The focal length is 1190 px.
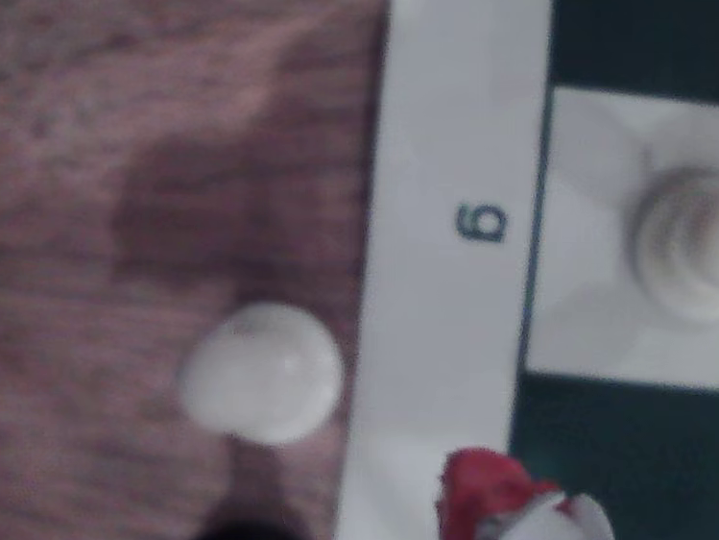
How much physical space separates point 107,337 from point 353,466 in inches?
1.55

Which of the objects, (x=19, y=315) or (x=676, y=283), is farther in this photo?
(x=19, y=315)

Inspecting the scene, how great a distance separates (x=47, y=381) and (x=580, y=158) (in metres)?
0.08

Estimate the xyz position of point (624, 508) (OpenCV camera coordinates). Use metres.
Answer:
(0.036, 0.032, 0.154)

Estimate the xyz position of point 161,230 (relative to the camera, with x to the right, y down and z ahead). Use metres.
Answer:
(-0.028, -0.006, 0.165)

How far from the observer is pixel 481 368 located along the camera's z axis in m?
0.16

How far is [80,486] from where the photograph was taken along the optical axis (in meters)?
0.17

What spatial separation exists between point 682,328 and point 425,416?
0.04 meters

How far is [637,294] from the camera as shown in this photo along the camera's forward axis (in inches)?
6.06

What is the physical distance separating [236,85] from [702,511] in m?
0.09

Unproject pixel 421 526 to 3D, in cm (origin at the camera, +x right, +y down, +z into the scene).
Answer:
(0.9, 3.5, 15.9)

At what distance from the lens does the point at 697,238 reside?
0.12 meters

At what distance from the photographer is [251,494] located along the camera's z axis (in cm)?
16.3

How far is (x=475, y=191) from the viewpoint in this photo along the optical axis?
15.7 centimetres

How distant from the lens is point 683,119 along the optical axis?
15.3 centimetres

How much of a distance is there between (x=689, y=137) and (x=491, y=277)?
0.108 ft

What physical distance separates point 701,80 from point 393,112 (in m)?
0.04

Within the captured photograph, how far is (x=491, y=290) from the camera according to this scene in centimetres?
15.7

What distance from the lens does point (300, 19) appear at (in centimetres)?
16.2
